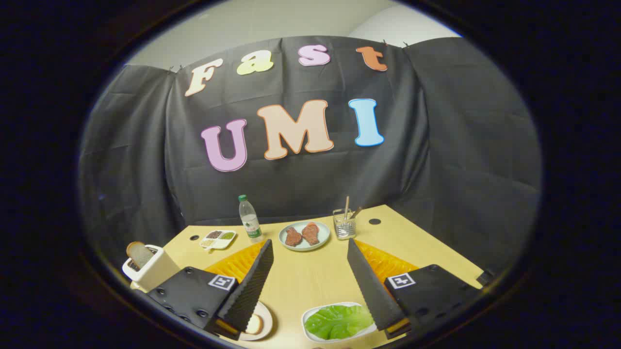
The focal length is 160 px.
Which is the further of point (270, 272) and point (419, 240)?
point (419, 240)

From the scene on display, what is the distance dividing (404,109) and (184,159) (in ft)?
4.582

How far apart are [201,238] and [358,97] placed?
120.6cm

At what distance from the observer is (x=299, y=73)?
0.703 meters

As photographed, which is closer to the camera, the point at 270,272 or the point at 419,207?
the point at 270,272

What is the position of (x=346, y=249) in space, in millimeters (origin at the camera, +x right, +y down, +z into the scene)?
(117, 286, 522)

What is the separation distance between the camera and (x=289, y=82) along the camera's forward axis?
0.712 meters

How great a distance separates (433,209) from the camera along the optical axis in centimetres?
83.9

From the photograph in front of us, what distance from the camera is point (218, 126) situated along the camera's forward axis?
730 mm

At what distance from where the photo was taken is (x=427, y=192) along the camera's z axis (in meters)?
0.857

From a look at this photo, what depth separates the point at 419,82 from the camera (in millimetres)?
678

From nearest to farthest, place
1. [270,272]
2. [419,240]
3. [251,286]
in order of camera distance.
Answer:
[251,286] → [270,272] → [419,240]

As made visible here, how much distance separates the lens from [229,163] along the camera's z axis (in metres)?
0.803

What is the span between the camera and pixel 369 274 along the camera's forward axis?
0.264 ft

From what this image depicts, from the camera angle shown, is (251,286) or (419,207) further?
(419,207)

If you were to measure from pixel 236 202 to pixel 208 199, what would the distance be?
198 mm

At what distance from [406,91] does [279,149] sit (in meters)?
0.884

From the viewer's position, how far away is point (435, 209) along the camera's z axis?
82.1 centimetres

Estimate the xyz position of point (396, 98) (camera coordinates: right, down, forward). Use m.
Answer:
(0.502, -0.582, 0.751)

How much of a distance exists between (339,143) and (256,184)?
52.7 centimetres

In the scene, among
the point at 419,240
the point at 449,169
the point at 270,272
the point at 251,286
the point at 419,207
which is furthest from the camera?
the point at 419,207

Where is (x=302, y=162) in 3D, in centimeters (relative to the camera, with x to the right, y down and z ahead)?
(-6.4, -11.5, 83.8)

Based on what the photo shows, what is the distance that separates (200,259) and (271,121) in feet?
2.690
